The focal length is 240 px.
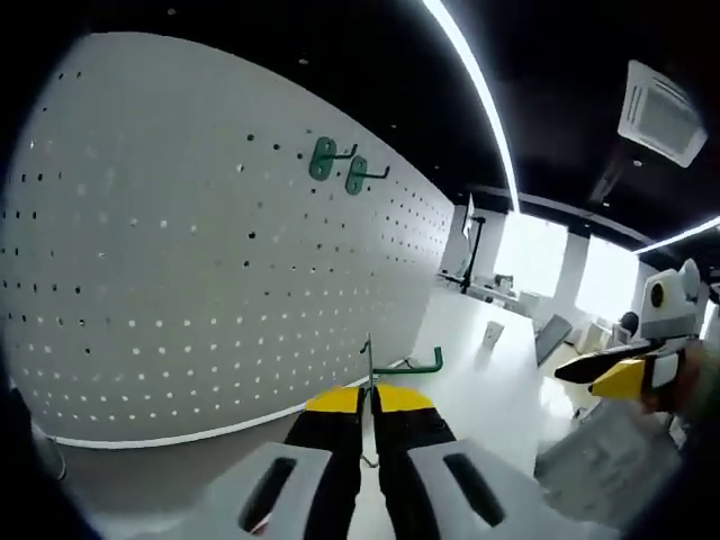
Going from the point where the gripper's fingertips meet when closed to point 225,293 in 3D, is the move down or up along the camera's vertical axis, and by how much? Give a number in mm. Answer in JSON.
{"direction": "up", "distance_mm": 35}

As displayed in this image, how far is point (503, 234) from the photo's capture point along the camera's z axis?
490.5 cm

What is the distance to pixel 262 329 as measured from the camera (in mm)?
216

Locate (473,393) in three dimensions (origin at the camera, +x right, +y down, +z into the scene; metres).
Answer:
(0.235, 0.255, 0.433)

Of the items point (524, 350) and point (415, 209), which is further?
point (524, 350)

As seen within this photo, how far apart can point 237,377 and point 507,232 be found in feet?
19.419

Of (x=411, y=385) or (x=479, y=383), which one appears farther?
(x=479, y=383)

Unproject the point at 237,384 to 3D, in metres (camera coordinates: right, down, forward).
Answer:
(-0.133, 0.115, 0.207)

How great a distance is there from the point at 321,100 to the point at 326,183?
87mm

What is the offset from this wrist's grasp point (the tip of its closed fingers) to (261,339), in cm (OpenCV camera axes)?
(-10.1, 1.4, 9.4)

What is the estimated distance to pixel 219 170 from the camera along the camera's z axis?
142 mm

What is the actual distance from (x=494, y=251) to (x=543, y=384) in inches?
206.25

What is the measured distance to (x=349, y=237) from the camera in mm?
270

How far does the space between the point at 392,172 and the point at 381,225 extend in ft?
0.238

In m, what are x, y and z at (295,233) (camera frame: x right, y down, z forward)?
(-0.065, -0.039, 0.215)

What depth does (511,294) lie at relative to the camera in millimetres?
3300

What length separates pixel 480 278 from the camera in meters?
3.745

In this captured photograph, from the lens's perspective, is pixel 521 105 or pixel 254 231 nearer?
pixel 254 231

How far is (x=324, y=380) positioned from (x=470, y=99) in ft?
9.927

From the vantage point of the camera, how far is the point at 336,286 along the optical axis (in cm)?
28.0

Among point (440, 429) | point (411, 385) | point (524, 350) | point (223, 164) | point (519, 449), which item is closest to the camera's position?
point (440, 429)

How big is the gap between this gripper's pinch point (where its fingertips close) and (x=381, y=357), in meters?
0.328

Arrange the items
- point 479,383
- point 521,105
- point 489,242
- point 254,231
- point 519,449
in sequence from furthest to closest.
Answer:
point 489,242
point 521,105
point 479,383
point 519,449
point 254,231

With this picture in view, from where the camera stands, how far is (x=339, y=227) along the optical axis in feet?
0.833

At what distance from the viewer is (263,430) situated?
232 mm

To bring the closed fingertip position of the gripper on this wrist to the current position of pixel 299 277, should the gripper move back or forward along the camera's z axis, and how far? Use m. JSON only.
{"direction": "forward", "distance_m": 0.110}

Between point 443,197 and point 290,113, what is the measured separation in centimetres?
34.9
